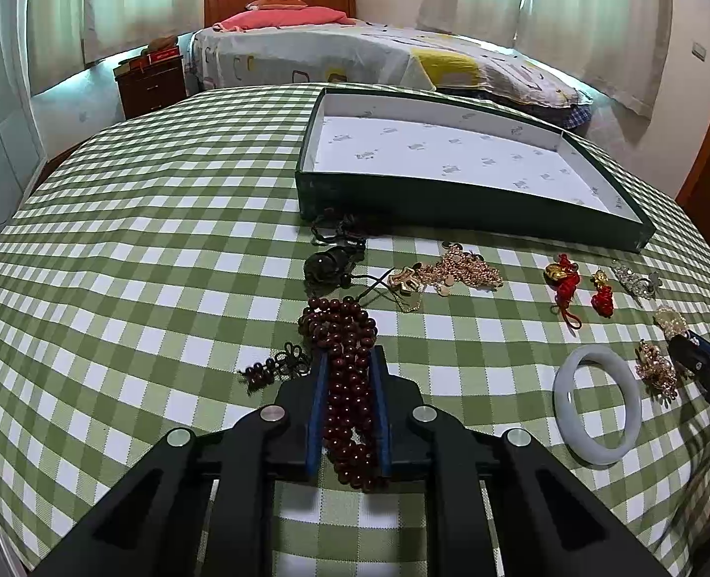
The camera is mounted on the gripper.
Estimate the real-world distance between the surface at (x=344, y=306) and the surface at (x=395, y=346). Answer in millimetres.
30 millimetres
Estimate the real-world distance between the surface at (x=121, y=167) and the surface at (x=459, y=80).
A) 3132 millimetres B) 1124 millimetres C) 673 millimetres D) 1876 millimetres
C) 673 millimetres
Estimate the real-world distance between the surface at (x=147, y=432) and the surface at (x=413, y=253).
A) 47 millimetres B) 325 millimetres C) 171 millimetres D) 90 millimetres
C) 171 millimetres
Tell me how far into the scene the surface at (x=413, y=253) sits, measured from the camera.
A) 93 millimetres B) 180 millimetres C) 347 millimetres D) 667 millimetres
B) 180 millimetres
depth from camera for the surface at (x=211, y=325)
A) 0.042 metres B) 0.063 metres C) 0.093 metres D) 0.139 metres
D) 0.139 metres
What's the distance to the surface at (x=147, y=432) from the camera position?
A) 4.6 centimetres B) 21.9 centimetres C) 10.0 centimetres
C) 10.0 centimetres
